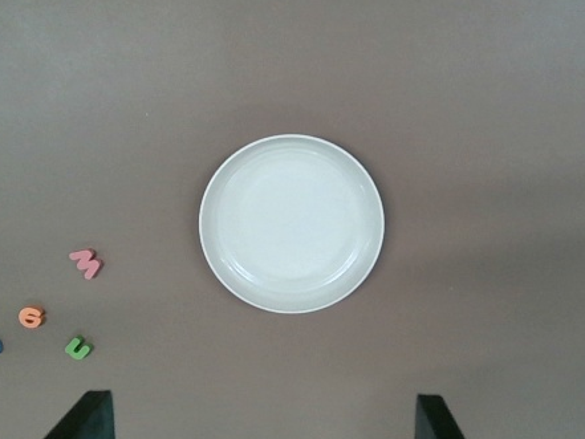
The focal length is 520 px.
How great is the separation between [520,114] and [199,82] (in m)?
0.344

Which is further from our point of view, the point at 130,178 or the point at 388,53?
the point at 130,178

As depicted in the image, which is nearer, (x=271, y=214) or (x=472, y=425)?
(x=271, y=214)

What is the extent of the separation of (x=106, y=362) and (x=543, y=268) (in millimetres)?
528

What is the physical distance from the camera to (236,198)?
1.855 feet

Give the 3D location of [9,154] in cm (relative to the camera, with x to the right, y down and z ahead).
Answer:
(-30.9, -7.1, 56.5)

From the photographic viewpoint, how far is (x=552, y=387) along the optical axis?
2.031ft

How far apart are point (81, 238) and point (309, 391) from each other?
32.5 centimetres

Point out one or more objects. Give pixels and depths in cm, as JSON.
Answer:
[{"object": "beige plate", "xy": [292, 223], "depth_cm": 57.2}]

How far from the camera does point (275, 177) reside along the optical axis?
0.560 metres

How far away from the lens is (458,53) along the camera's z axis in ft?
1.741

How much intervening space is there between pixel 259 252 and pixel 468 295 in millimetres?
248

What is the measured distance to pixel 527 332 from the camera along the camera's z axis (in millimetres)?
602

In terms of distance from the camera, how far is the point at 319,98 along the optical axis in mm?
544

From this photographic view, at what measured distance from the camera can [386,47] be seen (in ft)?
1.741

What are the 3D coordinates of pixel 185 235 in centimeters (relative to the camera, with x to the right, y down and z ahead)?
(-12.1, 1.8, 58.3)

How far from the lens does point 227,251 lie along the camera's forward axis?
576 mm
